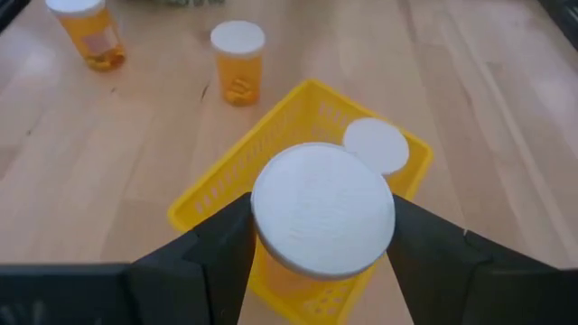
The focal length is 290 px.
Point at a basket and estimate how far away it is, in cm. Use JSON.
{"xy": [310, 117], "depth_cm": 25.8}
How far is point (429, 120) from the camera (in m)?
0.307
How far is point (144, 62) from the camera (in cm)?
30.8
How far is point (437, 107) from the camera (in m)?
0.318
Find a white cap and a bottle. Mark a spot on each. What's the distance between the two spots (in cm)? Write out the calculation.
White cap: pixel (237, 36), depth ≈ 24.5 cm
Bottle: pixel (83, 14), depth ≈ 24.6 cm
Difference across the image ≈ 13.3 cm
Depth difference = 24.6 − 24.5 = 0.1 cm
Distance = √(difference across the image² + depth difference²) = √(13.3² + 0.1²) = 13.3 cm
